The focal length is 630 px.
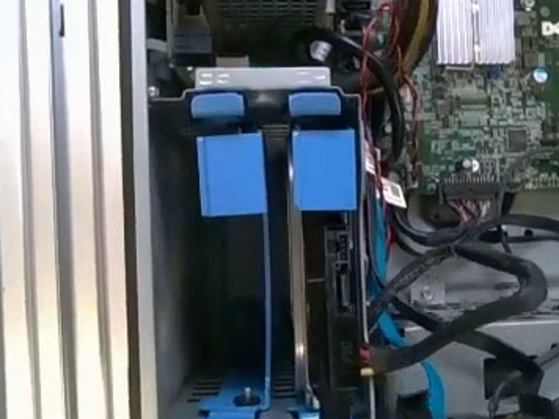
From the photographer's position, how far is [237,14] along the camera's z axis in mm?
295

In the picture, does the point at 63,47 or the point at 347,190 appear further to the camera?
the point at 63,47

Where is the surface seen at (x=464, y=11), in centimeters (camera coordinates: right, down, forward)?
(10.2, -11.0, 34.2)

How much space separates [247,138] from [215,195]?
21 mm

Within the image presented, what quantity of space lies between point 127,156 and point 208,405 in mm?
92

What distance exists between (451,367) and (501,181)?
0.12 meters

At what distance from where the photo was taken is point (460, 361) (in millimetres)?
257

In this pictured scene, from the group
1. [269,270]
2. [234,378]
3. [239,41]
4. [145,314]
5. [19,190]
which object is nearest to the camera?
[145,314]

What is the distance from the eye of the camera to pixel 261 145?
204 millimetres

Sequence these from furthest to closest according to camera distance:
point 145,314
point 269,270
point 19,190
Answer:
1. point 19,190
2. point 269,270
3. point 145,314

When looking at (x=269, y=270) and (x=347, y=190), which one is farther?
(x=269, y=270)

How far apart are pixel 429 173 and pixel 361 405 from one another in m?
0.17

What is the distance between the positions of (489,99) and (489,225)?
0.232ft

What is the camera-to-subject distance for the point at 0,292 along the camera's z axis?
0.35 m

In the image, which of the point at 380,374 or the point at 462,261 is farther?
the point at 462,261

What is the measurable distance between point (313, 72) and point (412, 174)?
0.15 m

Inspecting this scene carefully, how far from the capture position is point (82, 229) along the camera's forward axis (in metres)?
0.35

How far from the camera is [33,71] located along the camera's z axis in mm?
358

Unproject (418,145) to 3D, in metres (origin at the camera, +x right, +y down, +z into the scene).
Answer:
(0.077, -0.036, 0.342)

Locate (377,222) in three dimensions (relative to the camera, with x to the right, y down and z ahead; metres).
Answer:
(0.044, 0.006, 0.276)

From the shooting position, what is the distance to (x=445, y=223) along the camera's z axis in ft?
1.13

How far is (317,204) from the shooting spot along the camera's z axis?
0.20 m

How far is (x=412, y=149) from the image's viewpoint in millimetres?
341
